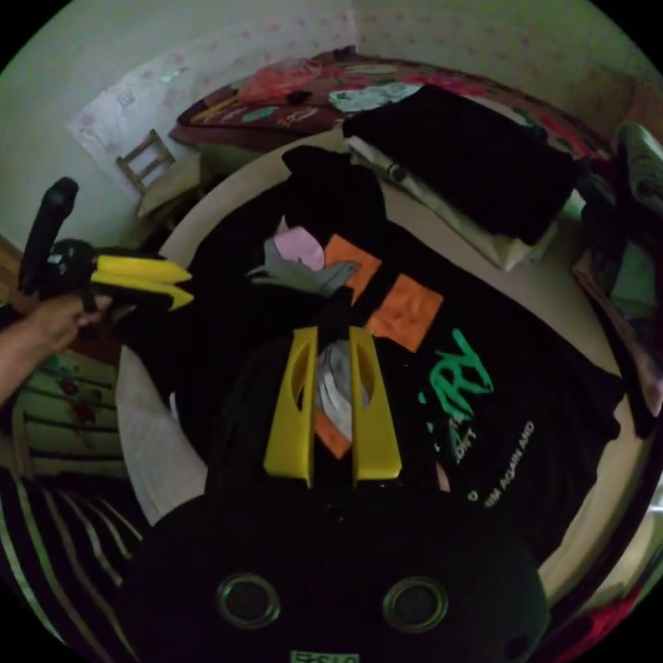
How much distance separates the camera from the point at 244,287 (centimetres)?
about 34.1 cm

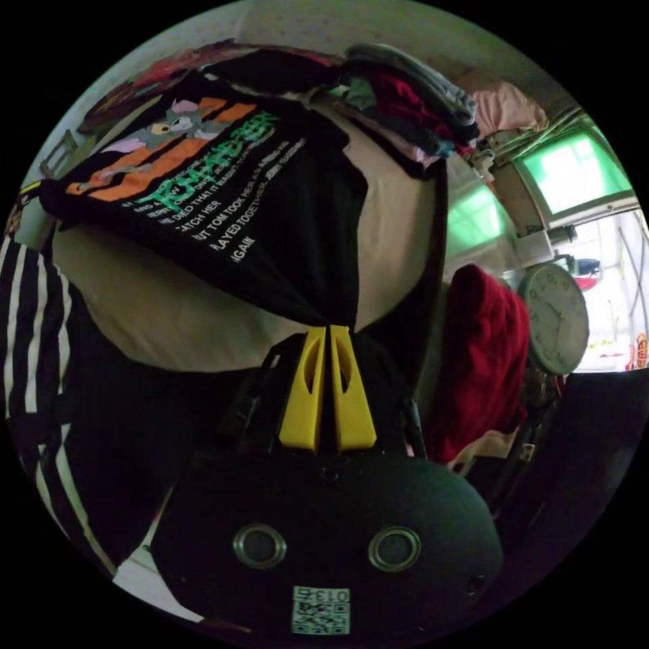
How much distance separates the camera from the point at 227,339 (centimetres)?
about 24.4 cm

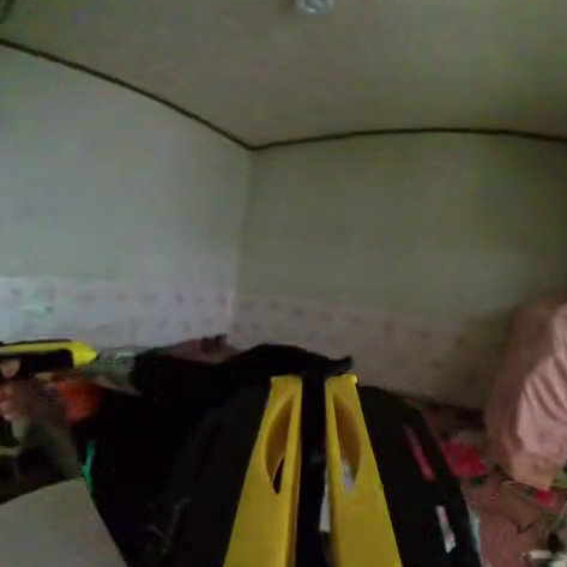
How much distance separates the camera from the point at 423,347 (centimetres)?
about 234.8 cm

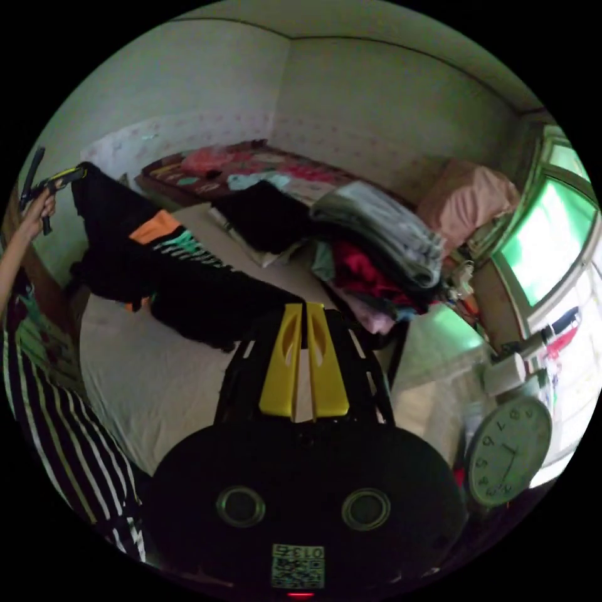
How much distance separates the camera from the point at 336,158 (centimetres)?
about 183.8 cm

